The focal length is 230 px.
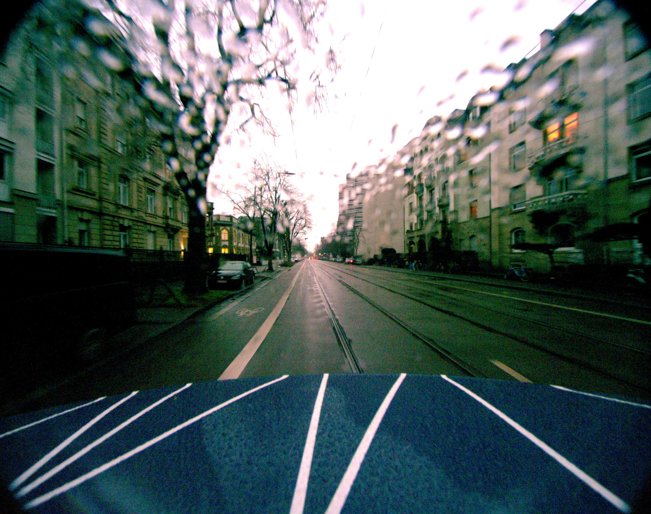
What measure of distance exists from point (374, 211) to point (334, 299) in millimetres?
64425

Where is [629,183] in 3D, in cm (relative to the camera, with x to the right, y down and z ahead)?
(1675, -422, 1267)

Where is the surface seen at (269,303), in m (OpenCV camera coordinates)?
(-2.11, 1.64, 8.48)

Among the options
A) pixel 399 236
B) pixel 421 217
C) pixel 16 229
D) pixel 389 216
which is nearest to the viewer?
pixel 16 229

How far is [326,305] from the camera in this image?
789 centimetres

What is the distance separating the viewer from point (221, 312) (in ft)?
24.5

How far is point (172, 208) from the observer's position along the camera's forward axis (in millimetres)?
24519

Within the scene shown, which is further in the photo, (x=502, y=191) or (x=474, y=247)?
(x=474, y=247)

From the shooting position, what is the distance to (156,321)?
619cm

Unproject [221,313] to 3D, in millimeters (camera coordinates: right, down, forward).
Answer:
(-3392, 1732, 7341)

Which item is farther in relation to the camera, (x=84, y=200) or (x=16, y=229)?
(x=84, y=200)

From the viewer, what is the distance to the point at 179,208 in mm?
25546

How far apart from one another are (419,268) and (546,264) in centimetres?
965

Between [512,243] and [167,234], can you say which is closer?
[512,243]

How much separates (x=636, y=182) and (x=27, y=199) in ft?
106

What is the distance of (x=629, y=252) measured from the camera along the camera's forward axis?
10598 mm

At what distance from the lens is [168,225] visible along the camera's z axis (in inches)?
900

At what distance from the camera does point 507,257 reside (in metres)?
20.4

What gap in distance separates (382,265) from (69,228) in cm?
3299

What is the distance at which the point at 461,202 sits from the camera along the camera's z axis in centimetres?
2637

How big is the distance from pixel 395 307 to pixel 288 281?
1013 cm

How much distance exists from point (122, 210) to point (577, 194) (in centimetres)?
3146

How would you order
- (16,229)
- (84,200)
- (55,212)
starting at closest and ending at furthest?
(16,229) < (55,212) < (84,200)
